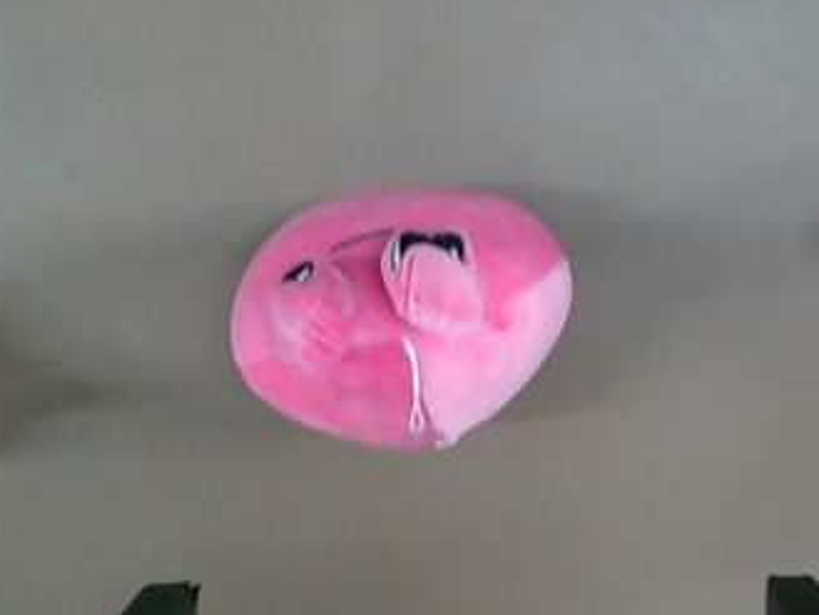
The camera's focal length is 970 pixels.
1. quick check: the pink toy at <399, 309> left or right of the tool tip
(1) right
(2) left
(2)
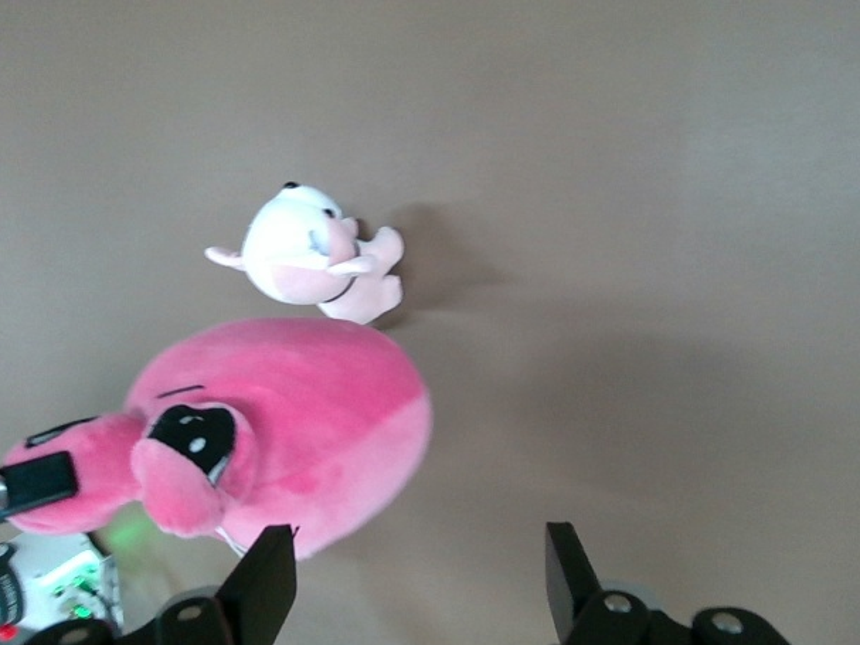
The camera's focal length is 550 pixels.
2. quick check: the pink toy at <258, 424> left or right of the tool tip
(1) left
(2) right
(1)
